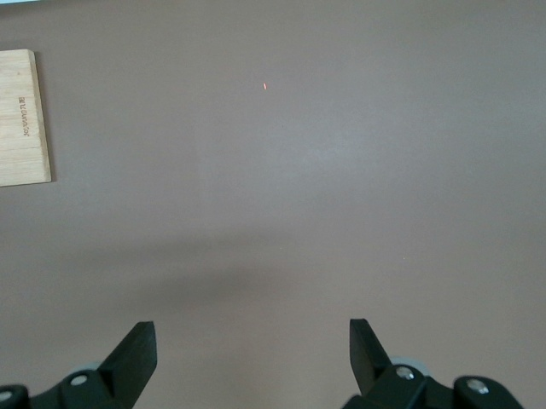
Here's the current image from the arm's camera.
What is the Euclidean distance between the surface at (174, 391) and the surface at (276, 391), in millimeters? 201 millimeters.
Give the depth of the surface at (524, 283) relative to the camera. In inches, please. 24.6 inches.
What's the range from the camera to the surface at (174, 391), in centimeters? 64.3 centimeters.
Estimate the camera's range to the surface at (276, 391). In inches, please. 25.2 inches.
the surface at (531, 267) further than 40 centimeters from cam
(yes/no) Yes.
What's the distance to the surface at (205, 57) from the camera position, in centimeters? 60.5 centimeters.
